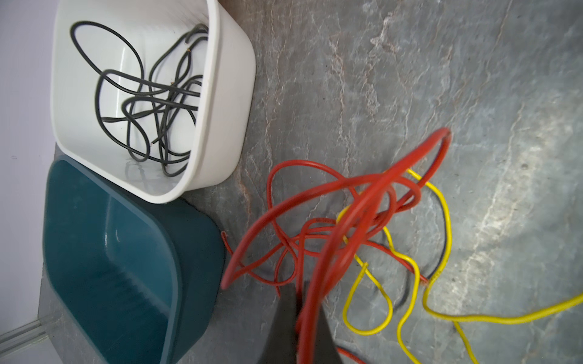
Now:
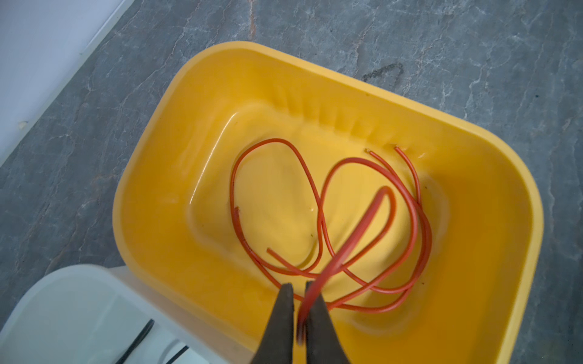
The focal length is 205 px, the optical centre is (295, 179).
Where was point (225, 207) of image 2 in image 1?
out of view
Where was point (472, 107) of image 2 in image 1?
out of view
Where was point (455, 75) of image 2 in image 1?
out of view
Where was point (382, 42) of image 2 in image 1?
out of view
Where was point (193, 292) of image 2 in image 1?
out of view
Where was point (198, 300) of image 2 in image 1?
out of view
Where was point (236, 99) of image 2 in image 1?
out of view
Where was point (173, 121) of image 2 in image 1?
out of view
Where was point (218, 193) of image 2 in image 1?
out of view
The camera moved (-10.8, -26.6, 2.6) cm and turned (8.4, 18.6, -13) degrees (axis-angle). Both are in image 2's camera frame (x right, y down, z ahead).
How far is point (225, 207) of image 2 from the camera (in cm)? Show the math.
Match in image 1: out of view, so can't triangulate
Depth by eye: about 19.0 cm
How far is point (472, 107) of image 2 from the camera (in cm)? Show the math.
Match in image 1: out of view, so can't triangulate
Depth by eye: about 18.9 cm
